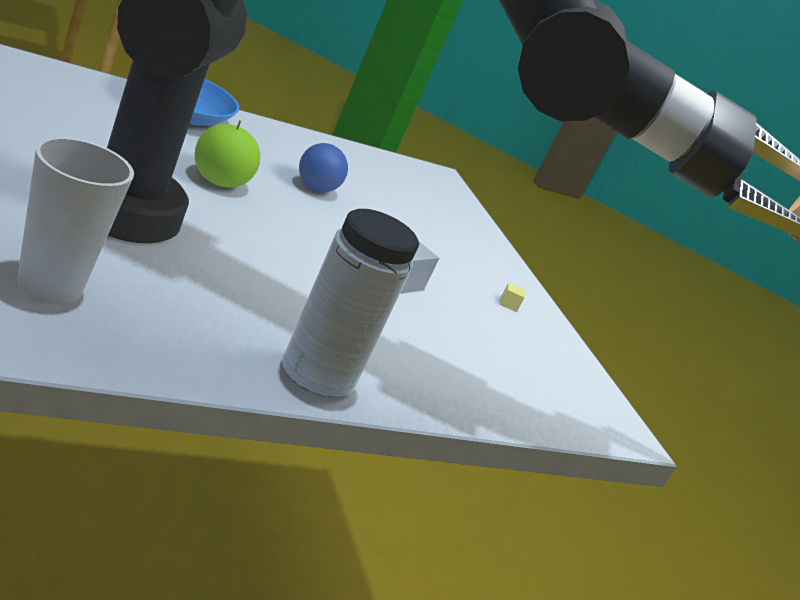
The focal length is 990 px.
The distance between the camera and the ball seen at column 323, row 167 comes out to 111 cm.
Of the block seen at column 512, row 297 and the spot at column 397, row 488, the camera is closer to the block seen at column 512, row 297.
Comparing the spot at column 312, row 270 with the jar seen at column 350, row 302, the nearer to the camera is the jar seen at column 350, row 302.
